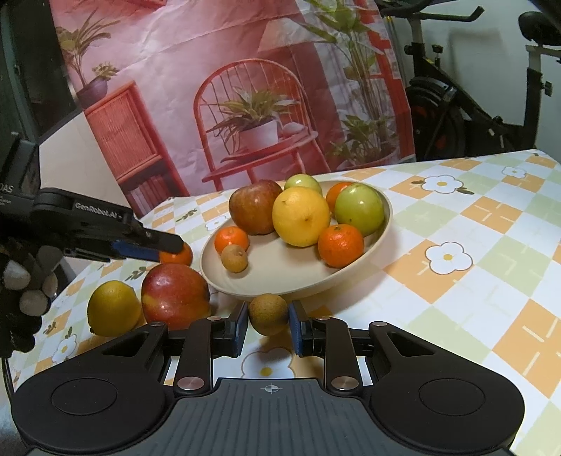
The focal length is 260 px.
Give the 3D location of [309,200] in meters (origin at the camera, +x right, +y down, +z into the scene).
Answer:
(0.035, -0.038, 0.220)

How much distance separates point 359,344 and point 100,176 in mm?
1298

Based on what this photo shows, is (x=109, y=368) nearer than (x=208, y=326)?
Yes

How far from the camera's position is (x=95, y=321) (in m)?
0.211

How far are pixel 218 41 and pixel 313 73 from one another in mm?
369

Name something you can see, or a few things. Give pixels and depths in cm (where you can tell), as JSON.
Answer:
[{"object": "mandarin", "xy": [176, 258]}, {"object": "checkered tablecloth", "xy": [473, 263], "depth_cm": 15.8}, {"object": "small brown longan", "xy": [268, 314], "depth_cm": 12.8}, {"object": "printed backdrop", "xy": [245, 87], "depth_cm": 78.1}, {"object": "red apple", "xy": [254, 207], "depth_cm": 27.5}, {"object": "lemon", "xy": [113, 312], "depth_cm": 21.8}]

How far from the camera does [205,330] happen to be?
87 mm

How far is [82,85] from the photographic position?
1.953 feet

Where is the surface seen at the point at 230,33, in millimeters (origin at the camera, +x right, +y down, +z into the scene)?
(-131, -726, 673)

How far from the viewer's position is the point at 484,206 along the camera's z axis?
0.661ft

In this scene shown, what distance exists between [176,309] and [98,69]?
912mm

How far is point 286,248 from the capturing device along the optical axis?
0.871ft

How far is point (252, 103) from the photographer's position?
2.667 ft

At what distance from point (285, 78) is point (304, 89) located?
8.4 centimetres

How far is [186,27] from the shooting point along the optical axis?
0.621 metres

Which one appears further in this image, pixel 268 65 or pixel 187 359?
pixel 268 65

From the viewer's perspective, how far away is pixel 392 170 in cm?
34.8
